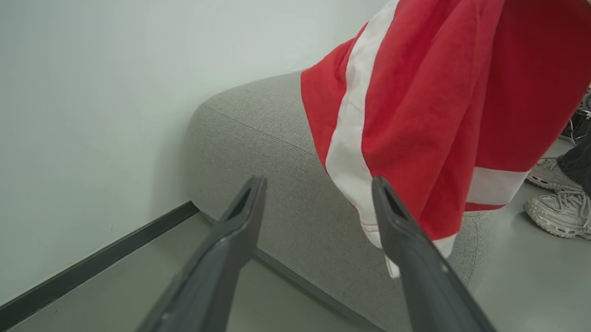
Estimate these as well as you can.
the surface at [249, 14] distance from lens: 583mm
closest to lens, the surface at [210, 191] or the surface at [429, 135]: The surface at [429, 135]
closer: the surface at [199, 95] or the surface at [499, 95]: The surface at [499, 95]
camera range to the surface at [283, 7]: 647mm
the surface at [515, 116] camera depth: 178mm
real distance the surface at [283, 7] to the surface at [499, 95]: 605mm
